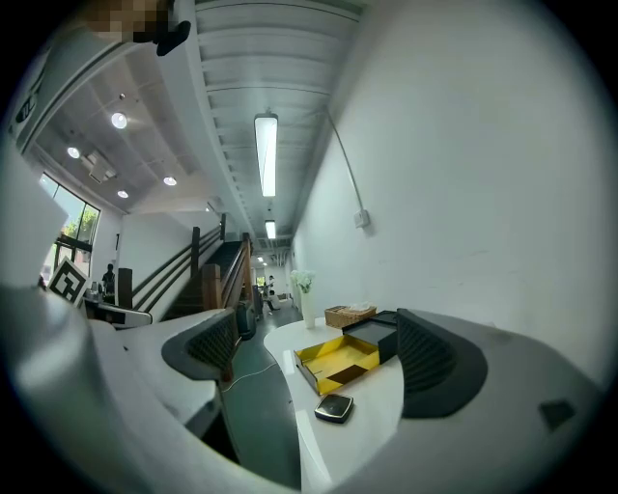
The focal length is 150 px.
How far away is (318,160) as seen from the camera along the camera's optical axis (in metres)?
1.60

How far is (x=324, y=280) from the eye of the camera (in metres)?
1.70

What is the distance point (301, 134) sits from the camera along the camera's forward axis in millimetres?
1524

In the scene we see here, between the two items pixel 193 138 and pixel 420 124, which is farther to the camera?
pixel 193 138

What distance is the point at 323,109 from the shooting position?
1.21 meters

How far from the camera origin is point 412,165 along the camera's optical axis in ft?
1.53

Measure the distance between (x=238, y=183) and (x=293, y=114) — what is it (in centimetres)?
146.8

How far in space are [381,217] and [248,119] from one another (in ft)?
5.42

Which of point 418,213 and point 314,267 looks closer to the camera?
point 418,213

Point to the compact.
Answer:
(335, 408)

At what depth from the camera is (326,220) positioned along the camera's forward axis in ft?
4.88

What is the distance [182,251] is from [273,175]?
3.21 m

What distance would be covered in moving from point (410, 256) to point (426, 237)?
0.11m

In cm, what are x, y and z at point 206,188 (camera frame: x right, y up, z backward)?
(-272.9, 139.2, -319.6)

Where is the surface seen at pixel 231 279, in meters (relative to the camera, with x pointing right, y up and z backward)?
(-1.332, -0.621, -2.218)

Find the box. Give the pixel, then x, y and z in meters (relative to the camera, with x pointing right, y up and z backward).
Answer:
(338,360), at (0.090, -0.394, -0.404)

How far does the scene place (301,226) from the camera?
9.659 feet

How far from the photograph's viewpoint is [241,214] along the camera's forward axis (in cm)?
287.7

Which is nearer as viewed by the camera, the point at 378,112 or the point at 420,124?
the point at 420,124
